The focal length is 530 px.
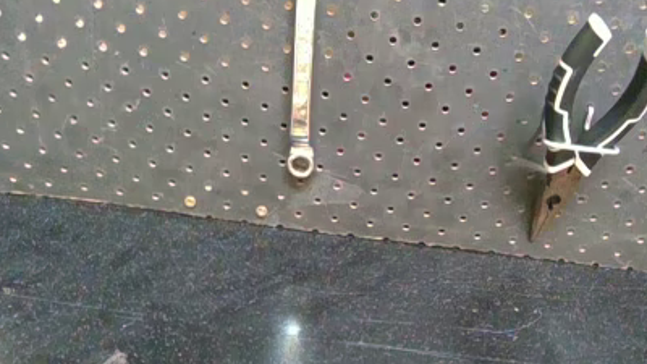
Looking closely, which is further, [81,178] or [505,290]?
[81,178]

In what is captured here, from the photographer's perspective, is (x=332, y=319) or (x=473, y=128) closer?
(x=332, y=319)

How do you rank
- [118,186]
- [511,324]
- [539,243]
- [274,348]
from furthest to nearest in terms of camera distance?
[118,186]
[539,243]
[511,324]
[274,348]

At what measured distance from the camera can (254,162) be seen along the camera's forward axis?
369 mm

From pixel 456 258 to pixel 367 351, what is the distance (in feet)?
0.37

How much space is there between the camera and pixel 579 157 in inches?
11.86

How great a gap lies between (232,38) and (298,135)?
0.07 m

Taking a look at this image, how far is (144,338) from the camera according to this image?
296 millimetres

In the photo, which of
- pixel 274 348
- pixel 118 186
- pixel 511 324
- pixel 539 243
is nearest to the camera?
pixel 274 348

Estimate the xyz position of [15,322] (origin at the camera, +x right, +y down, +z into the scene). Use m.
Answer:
(-0.168, 0.078, 0.303)

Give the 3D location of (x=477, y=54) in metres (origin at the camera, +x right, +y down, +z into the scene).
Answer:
(0.095, -0.078, 0.314)

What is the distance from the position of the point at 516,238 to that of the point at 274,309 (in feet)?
0.59

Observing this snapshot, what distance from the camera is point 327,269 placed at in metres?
0.35

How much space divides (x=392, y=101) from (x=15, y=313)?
251mm

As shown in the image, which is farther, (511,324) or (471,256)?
(471,256)

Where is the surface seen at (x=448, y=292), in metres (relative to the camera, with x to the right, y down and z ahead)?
(0.083, 0.072, 0.337)

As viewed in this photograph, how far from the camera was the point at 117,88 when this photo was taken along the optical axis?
1.181 ft

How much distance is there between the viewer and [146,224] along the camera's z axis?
38.6 centimetres

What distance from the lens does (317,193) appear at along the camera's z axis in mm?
373

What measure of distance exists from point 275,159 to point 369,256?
0.306ft

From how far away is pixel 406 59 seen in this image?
322mm

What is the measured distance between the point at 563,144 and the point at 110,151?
302 millimetres

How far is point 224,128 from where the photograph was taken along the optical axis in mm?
361
